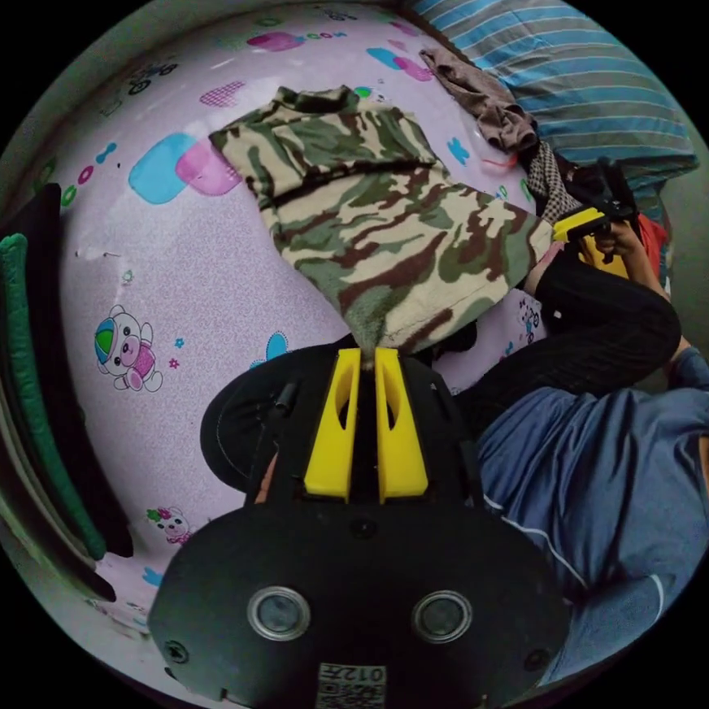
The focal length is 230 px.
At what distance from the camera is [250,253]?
0.313 meters

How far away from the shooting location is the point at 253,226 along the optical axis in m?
0.306

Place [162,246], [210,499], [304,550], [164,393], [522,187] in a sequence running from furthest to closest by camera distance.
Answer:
[522,187] → [210,499] → [164,393] → [162,246] → [304,550]

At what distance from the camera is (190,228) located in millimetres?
267

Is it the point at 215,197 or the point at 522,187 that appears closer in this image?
the point at 215,197

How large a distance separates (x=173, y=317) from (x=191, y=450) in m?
0.223

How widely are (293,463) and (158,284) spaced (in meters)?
0.367

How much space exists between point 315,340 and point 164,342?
9.71 inches

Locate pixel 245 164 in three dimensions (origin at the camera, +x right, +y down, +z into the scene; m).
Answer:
(-0.168, -0.290, 0.254)

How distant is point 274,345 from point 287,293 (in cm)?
8.6

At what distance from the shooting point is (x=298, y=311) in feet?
1.177

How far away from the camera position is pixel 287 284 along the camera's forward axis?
345 millimetres

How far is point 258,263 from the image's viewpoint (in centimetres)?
32.2

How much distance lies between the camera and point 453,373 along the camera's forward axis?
0.528 metres

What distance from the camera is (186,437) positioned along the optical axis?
0.309m

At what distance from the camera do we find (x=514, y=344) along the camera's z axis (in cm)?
63.6

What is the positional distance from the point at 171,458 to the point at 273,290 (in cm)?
34.8

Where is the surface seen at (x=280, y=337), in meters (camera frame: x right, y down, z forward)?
(-0.119, -0.027, 0.353)

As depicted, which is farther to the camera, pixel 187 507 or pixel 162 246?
pixel 187 507

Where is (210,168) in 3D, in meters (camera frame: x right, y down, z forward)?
(-0.235, -0.303, 0.255)

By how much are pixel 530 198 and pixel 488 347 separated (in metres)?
0.698

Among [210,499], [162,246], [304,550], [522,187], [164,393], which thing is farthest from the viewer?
[522,187]
